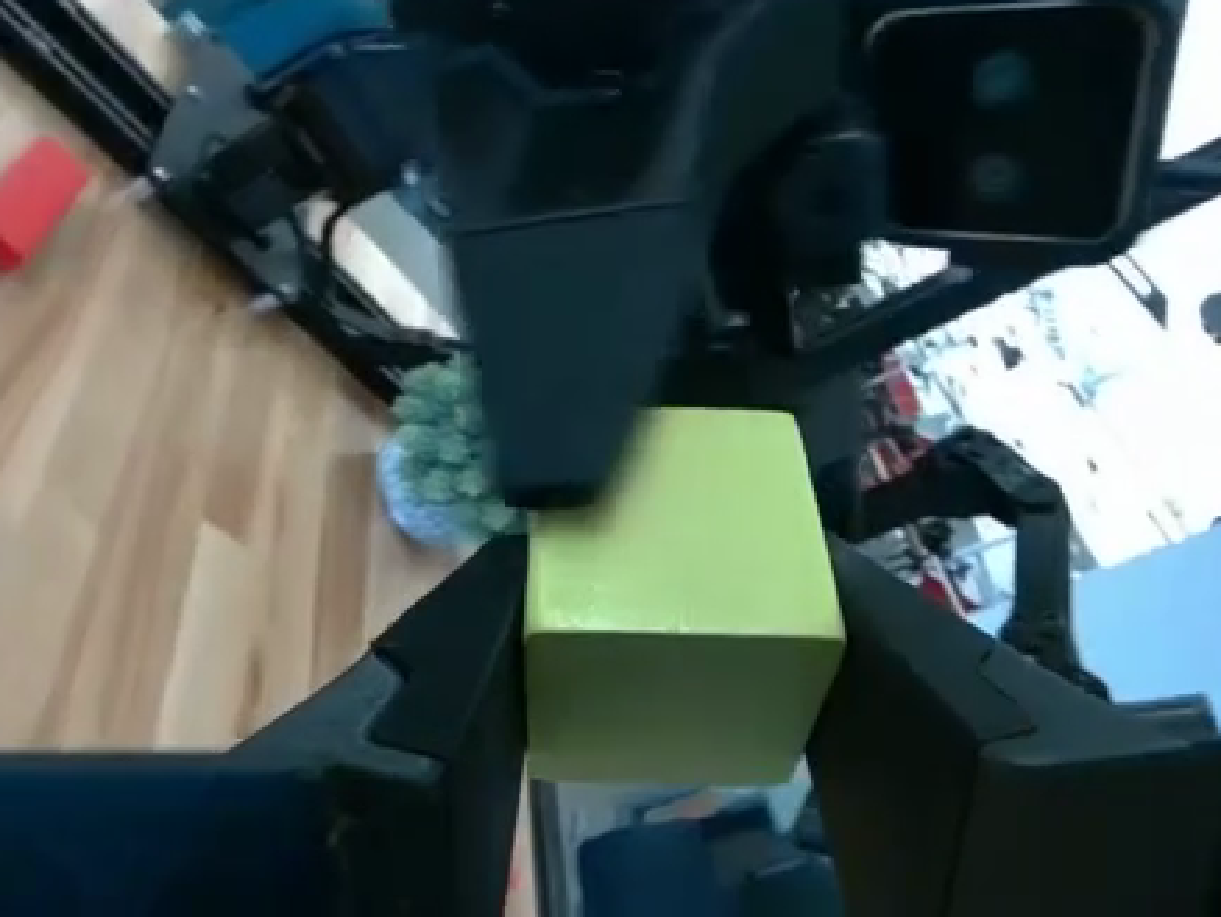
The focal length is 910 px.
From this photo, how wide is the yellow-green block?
3.0 centimetres
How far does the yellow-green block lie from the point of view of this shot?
8.5 centimetres
